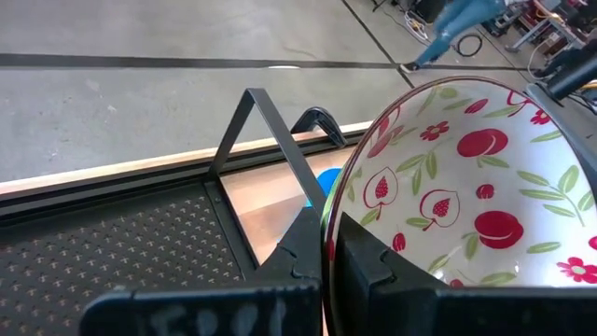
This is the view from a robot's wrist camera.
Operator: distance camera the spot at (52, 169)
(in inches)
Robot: 40.9 in.
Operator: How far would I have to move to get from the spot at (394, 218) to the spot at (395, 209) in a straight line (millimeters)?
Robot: 4 mm.
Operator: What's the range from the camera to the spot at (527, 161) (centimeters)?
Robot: 13.3 cm.
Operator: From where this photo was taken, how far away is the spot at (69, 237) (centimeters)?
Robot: 25.7 cm.
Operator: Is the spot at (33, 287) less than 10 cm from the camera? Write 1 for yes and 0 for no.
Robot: 0
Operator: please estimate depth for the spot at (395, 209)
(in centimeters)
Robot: 14.0 cm.
